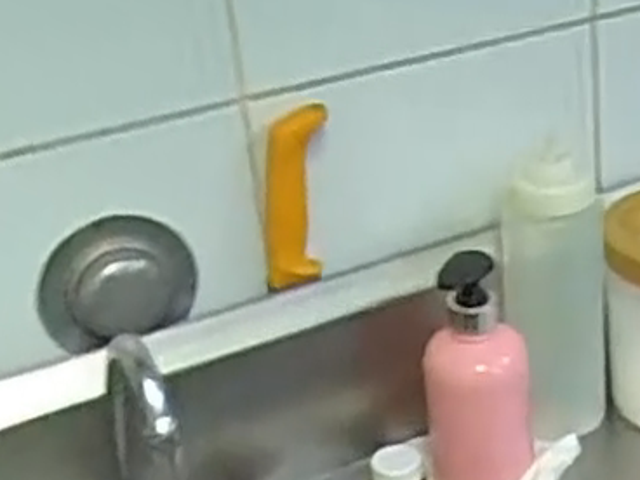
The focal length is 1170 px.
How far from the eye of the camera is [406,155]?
931mm

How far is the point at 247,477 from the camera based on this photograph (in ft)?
3.088

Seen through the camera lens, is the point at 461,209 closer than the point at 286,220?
No

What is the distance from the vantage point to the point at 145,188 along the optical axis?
0.862 m

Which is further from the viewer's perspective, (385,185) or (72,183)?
(385,185)

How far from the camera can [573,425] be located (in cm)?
92.5

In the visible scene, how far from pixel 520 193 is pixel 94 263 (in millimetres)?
306

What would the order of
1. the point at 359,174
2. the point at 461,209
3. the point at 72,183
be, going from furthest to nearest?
the point at 461,209
the point at 359,174
the point at 72,183

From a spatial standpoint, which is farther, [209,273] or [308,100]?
[209,273]

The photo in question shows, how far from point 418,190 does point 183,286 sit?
8.54 inches

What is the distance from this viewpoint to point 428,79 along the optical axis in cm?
88.7

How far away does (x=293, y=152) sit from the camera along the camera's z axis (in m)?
0.848

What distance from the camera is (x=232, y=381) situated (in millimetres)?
896

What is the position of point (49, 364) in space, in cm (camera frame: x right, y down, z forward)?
(-19.2, 8.9, 86.8)

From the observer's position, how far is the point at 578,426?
0.920m

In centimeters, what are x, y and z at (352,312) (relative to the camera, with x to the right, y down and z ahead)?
(2.4, 5.5, 89.2)

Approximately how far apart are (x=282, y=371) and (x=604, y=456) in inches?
10.33

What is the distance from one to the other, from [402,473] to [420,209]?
0.224m

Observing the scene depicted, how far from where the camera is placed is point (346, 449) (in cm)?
96.8

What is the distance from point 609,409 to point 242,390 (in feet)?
0.963

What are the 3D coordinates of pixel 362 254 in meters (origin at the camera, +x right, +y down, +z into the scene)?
(0.037, 0.013, 1.009)

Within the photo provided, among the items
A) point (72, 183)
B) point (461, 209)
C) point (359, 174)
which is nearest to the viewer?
point (72, 183)

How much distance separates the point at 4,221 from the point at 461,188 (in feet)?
1.234
